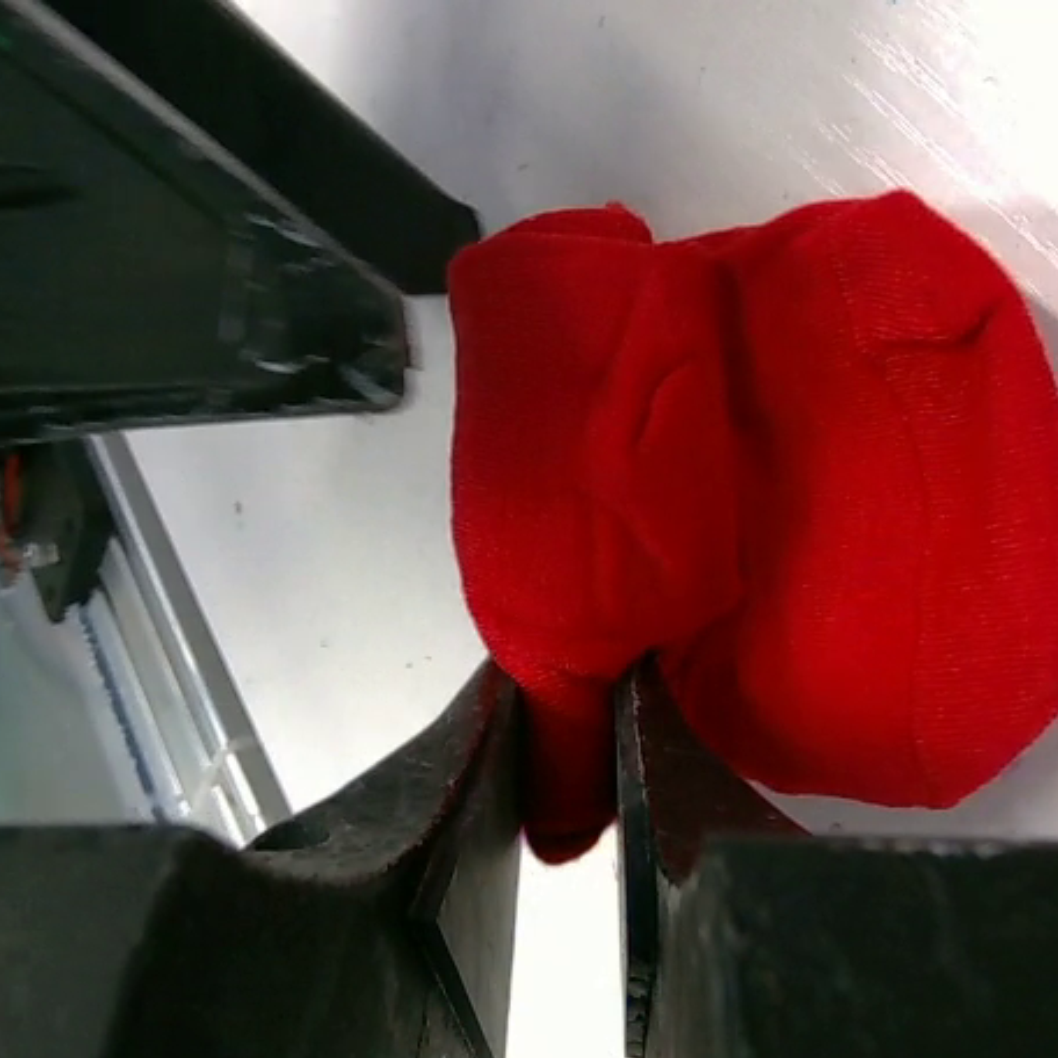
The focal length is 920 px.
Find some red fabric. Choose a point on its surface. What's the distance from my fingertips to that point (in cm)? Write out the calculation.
Where the fingertips would meet: at (575, 665), depth ~ 14.9 cm
Red fabric: at (766, 458), depth ~ 12.0 cm
Forward = object depth - fingertip depth = 12.0 - 14.9 = -2.9 cm
Right of the fingertips ~ 2.6 cm
Down from the fingertips ~ -3.1 cm
Total distance = sqrt(forward**2 + right**2 + down**2) = sqrt((-2.9)**2 + 2.6**2 + (-3.1)**2) = 5.0 cm
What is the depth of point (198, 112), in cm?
14.2
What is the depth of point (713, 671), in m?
0.126
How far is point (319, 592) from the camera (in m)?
0.237
